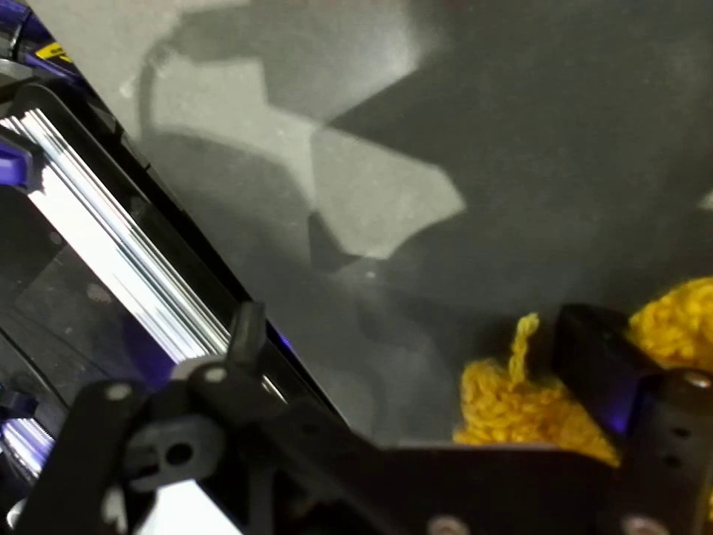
point (690, 379) range from camera (inches): 4.8
closer: point (286, 408) or point (300, 132): point (286, 408)
farther from camera (point (147, 432) vs point (82, 325)): point (82, 325)
true distance point (82, 325) to point (147, 432) (inches): 11.9
depth at point (516, 154) (inches): 5.8
distance camera to point (154, 67) (inches): 6.6
Euclidean point (154, 67)–point (690, 379) (inches): 6.6
